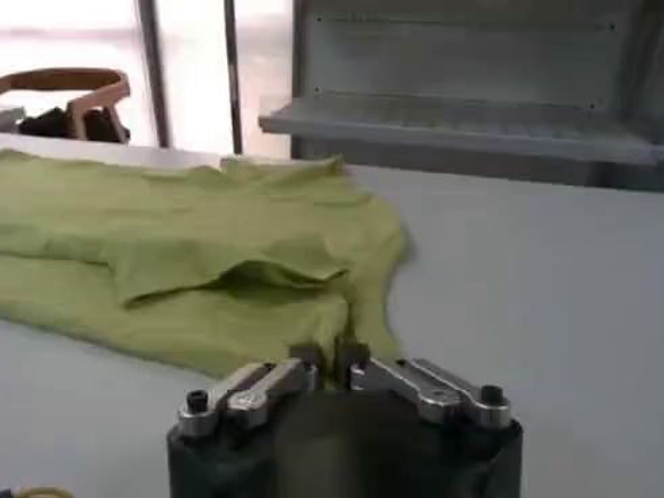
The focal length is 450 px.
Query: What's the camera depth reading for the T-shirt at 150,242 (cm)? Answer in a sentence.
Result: The range from the camera to the T-shirt at 150,242 is 30.7 cm.
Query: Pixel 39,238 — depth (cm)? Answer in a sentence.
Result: From the lens, pixel 39,238 is about 33.6 cm away.
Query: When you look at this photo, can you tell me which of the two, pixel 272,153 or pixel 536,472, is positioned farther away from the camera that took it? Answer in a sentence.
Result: Of pixel 272,153 and pixel 536,472, the one with the larger depth is pixel 272,153.
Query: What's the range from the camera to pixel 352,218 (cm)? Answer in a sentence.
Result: The camera's distance to pixel 352,218 comes out to 41.1 cm.
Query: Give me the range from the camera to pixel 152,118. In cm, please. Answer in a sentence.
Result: The scene depth at pixel 152,118 is 185.8 cm.
